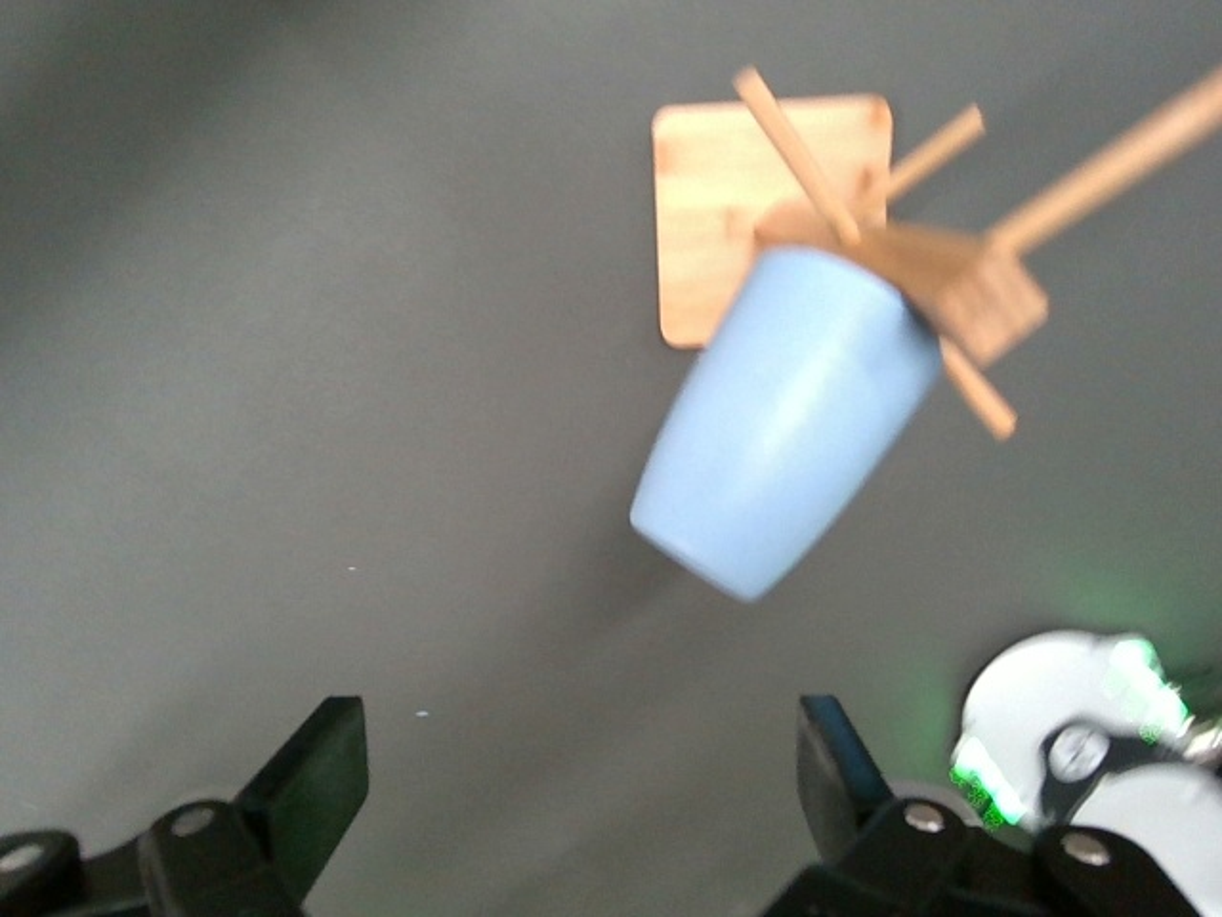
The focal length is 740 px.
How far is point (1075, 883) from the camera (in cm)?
9.0
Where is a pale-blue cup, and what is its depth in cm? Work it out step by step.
Position in the image: (812, 373)
Edge pixels: (695, 572), (872, 275)
Apparent size = sqrt((872 - 695)**2 + (572 - 275)**2) = 346 px
Real size ~ 11.1 cm
Distance from the camera = focal length * real size / apparent size = 740 * 11.1 / 346 = 23.7 cm
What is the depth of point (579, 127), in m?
0.502
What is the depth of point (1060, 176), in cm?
50.9
